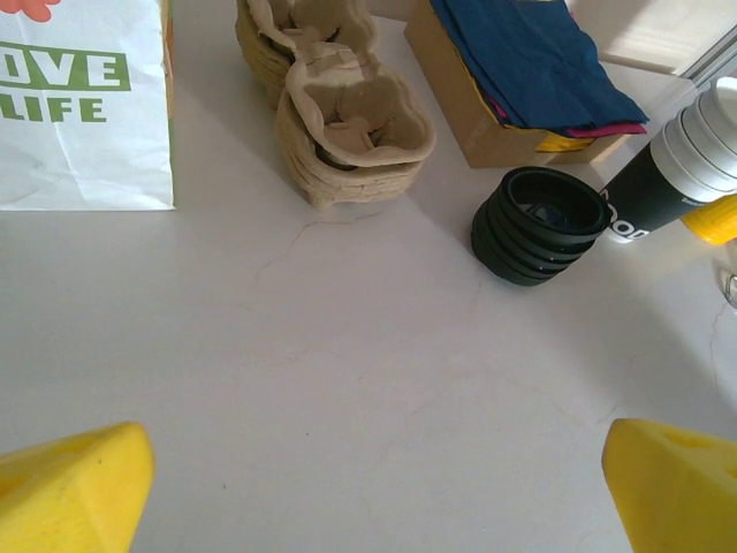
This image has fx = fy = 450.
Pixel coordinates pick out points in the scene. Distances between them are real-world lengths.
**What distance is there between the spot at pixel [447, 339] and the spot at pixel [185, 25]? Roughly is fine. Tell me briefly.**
About 38 cm.

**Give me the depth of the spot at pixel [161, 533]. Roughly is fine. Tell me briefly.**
Close to 24 cm.

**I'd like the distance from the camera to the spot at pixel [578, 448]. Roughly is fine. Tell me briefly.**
The spot at pixel [578, 448] sits about 36 cm away.

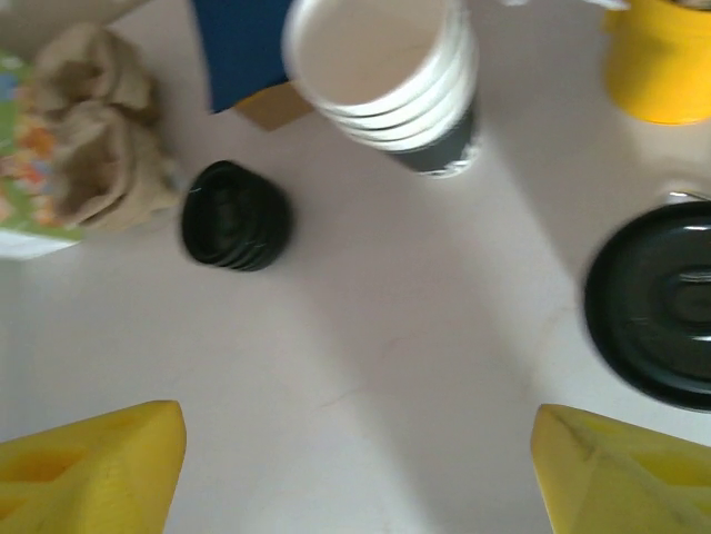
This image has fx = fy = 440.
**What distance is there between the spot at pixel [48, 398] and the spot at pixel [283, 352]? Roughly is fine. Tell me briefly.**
About 34 cm.

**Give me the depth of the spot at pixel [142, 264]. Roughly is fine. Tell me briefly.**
Close to 48 cm.

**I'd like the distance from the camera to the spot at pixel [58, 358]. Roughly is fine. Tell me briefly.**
The spot at pixel [58, 358] sits about 52 cm away.

